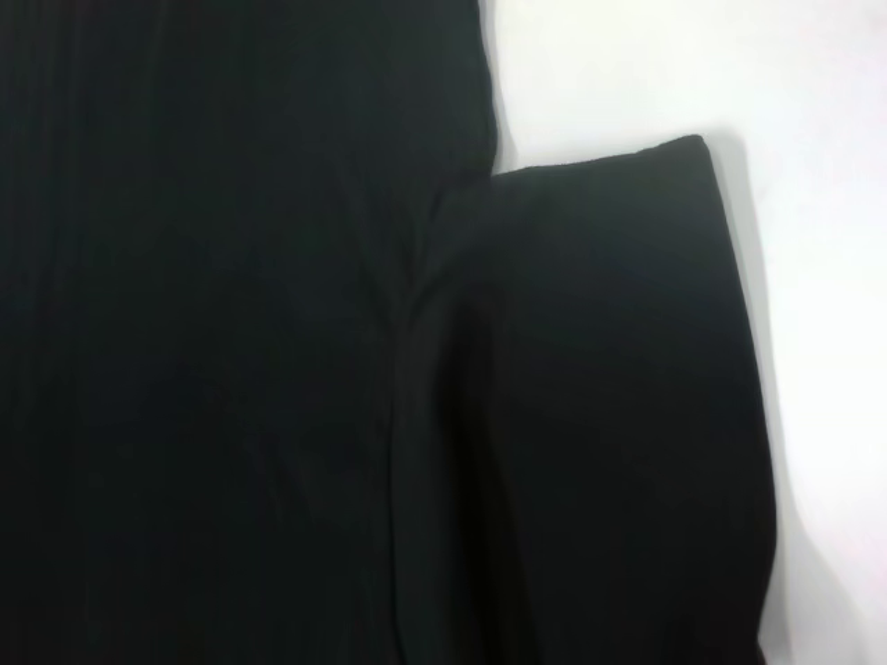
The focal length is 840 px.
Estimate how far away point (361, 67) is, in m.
0.336
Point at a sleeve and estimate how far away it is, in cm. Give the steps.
Location: (595, 414)
Edges: (399, 400), (762, 400)
Apparent span = 762 - 399 = 363 px
Real span ≈ 11.5 cm
Depth = focal length * real span / apparent span = 840 * 11.5 / 363 = 26.6 cm
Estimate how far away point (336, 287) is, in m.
0.311
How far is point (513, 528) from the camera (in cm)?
25.0
